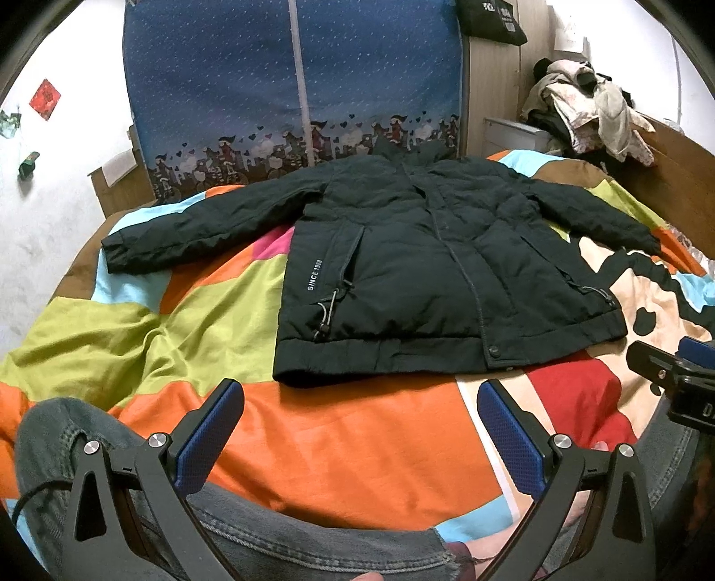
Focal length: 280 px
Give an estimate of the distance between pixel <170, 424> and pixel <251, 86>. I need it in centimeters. About 112.5 cm
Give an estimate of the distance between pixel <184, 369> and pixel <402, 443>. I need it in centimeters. About 28.1 cm
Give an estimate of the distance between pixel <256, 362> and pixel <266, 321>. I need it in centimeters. About 6.3 cm
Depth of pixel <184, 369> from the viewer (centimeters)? About 30.1 cm
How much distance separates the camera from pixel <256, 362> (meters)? About 0.297 m
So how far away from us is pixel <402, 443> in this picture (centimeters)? About 22.1 cm
